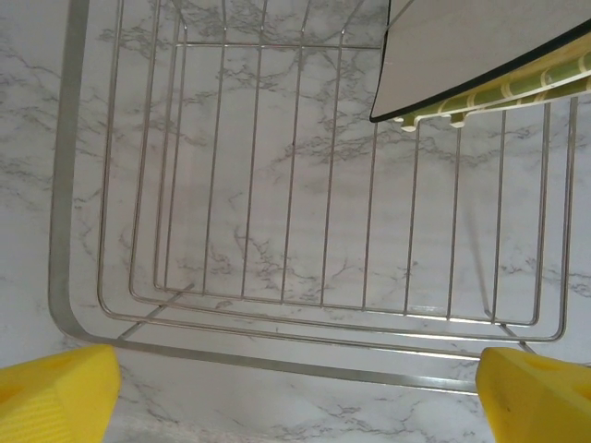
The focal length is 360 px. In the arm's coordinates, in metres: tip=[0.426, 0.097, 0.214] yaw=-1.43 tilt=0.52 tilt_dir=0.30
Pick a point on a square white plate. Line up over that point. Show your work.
Square white plate: pixel (462, 55)
Spot straight below the gripper: (322, 290)
Gap right in the picture ≈ 0.079 m
Gap up in the picture ≈ 0.134 m
Picture right, in the arm's axes = (cos(yaw), sin(yaw)) = (cos(-1.43), sin(-1.43)) = (0.140, -0.990)
Picture up, in the arm's axes = (-sin(yaw), cos(yaw)) = (0.990, 0.140)
Move = gap right × picture right + gap up × picture up = 0.079 × (0.140, -0.990) + 0.134 × (0.990, 0.140) = (0.144, -0.059) m
New position = tip + move = (0.426, 0.097) + (0.144, -0.059) = (0.570, 0.038) m
Length of the move = √(0.144² + (-0.059)²) = 0.156 m
Lined up to begin with (within 0.02 m)? 0.156 ≥ 0.02, so no
